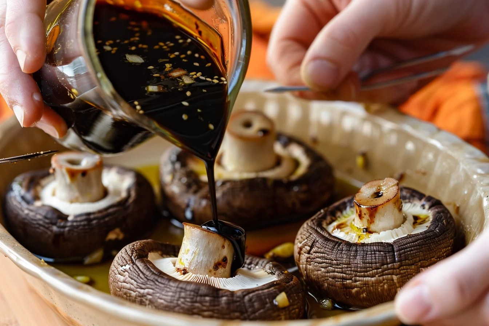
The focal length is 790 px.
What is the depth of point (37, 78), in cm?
34.3
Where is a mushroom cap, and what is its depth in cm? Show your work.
Pixel: (201, 295)
Edges: (110, 273), (305, 304)
Size in pixels = sqrt((305 - 110)^2 + (304 - 273)^2) = 197 px
Real size ≈ 7.8 cm
Distance = focal length * real size / size in pixels = 790 * 7.8 / 197 = 31.3 cm
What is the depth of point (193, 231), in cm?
32.9
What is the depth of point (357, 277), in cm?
32.9
